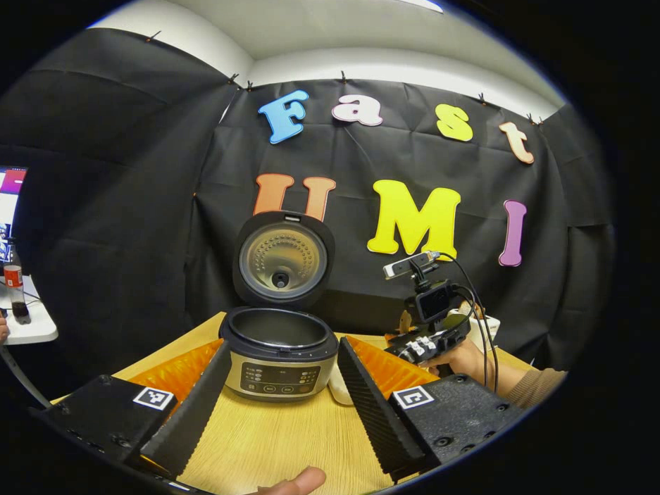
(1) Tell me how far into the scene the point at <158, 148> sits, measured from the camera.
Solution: 61.1 centimetres
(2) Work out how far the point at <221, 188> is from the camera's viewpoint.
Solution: 80.3 centimetres
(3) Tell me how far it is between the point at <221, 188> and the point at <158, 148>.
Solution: 34.9 centimetres
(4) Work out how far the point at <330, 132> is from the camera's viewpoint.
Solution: 81.1 centimetres
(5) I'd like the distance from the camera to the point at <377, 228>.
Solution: 76.1 centimetres
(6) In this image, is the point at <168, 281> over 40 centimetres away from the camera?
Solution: yep
